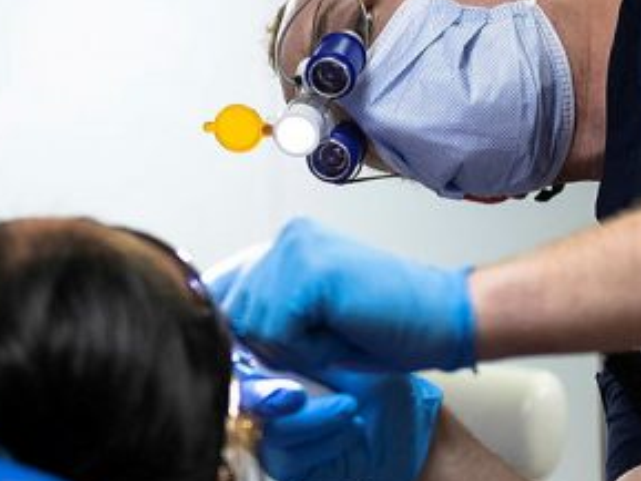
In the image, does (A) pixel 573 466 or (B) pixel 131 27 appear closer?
(A) pixel 573 466

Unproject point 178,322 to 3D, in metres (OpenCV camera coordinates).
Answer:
(-0.09, 0.05, 1.11)

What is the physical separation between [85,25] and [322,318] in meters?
2.82

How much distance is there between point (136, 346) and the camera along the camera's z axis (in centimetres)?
106

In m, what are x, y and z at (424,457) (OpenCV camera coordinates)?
(0.09, 0.18, 1.53)

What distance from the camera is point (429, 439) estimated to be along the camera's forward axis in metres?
1.53

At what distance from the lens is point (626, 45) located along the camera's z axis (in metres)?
1.70

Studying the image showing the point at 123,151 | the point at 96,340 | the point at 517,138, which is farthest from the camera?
the point at 123,151

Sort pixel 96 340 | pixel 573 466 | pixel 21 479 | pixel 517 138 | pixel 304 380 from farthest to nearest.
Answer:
pixel 573 466
pixel 517 138
pixel 304 380
pixel 96 340
pixel 21 479

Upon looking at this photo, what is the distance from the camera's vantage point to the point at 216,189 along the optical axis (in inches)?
145

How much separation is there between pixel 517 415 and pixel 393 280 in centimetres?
172

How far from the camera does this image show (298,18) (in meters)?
1.98

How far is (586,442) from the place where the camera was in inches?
129

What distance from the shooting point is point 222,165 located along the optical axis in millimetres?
3678

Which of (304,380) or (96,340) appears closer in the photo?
(96,340)

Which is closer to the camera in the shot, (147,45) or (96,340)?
(96,340)

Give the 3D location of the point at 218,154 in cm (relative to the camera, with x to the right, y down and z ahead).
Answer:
(-21, -18, 369)

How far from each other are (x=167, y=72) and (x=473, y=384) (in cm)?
126

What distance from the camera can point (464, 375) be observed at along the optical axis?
2.83 metres

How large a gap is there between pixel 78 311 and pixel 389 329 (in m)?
0.24

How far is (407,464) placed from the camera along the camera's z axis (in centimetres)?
150

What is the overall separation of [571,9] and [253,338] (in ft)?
2.46

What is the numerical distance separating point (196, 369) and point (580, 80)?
84 cm
